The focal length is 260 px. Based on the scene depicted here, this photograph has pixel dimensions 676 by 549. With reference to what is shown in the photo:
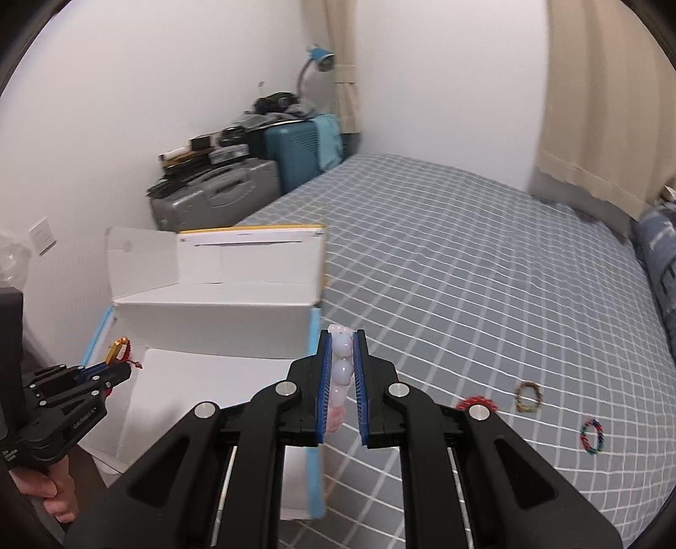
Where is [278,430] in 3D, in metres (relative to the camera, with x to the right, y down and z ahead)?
(-0.018, 0.042, 0.060)

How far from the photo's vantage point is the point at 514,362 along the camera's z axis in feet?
1.185

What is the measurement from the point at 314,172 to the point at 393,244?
1.874ft

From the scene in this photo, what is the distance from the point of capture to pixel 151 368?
332 millimetres

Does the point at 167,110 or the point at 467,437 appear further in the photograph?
the point at 167,110

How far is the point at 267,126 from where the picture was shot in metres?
0.842

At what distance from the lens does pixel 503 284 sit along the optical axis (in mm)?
532

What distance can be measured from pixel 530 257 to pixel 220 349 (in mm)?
788

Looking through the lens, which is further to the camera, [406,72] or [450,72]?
[406,72]

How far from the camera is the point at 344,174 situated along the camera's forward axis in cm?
99.3

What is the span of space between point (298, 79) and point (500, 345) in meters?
1.369

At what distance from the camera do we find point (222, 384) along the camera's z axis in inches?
13.02

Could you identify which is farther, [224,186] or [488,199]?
[488,199]

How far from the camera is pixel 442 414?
6.9 centimetres

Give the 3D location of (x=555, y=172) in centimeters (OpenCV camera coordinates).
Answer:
(79.1, -38.7, 67.8)

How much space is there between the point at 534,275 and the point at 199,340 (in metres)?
0.754

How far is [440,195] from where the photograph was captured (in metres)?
0.862
